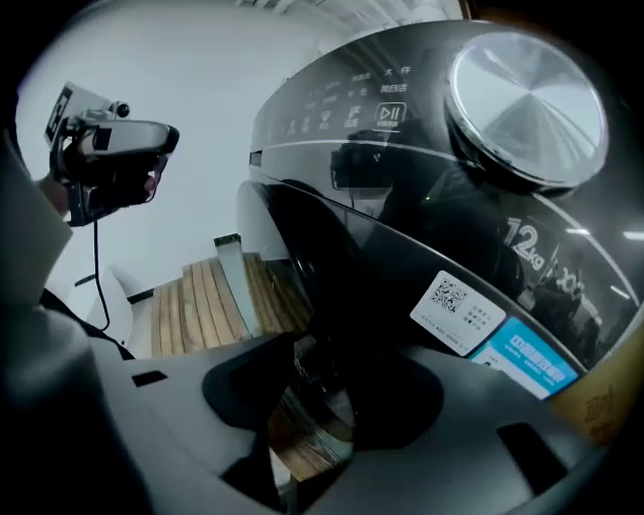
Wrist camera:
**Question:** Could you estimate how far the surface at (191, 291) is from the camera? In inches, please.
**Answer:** The surface at (191, 291) sits about 36.3 inches away.

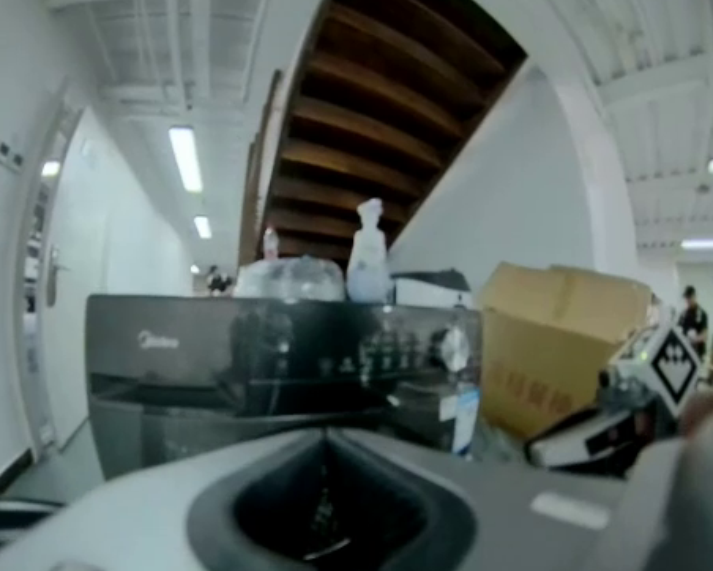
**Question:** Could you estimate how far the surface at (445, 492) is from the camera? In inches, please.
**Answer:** The surface at (445, 492) sits about 1.8 inches away.

